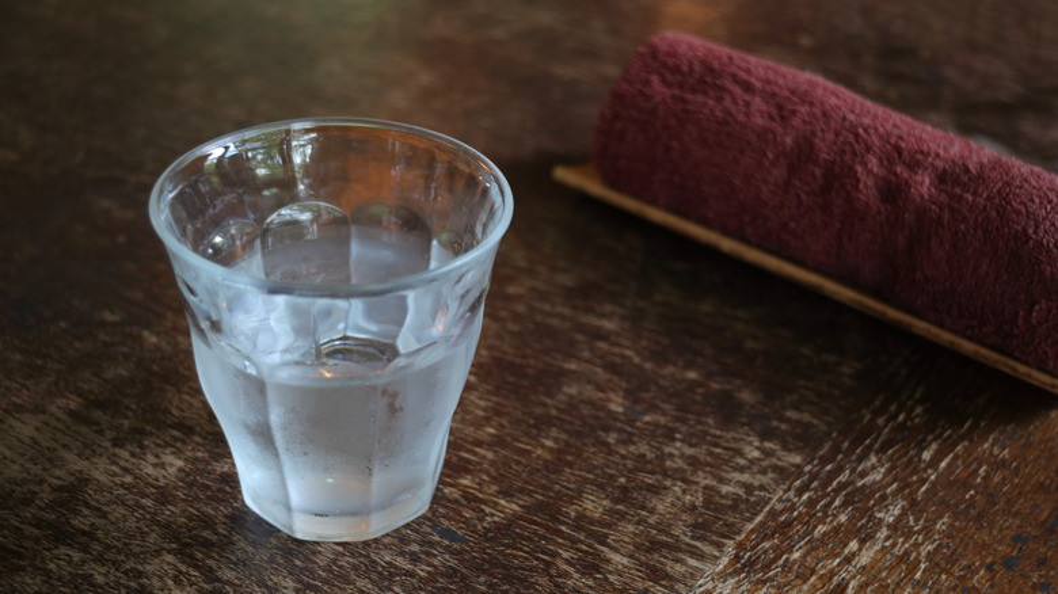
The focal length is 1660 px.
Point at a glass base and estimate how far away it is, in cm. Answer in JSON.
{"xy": [342, 522], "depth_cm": 42.4}
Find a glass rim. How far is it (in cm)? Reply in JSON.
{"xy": [328, 288], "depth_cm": 37.2}
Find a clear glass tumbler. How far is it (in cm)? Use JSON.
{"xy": [334, 309], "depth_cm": 40.8}
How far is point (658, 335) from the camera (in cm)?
51.6
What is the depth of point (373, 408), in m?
0.405
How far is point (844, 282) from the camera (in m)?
0.536
